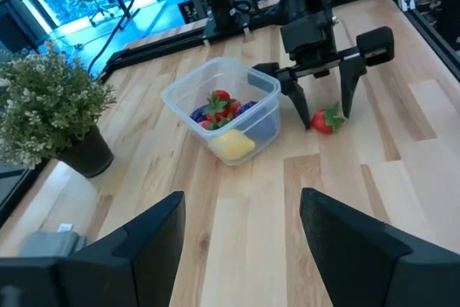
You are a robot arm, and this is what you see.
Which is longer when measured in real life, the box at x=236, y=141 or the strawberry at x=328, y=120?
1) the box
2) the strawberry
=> 1) the box
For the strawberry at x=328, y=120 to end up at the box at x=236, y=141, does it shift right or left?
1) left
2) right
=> 1) left
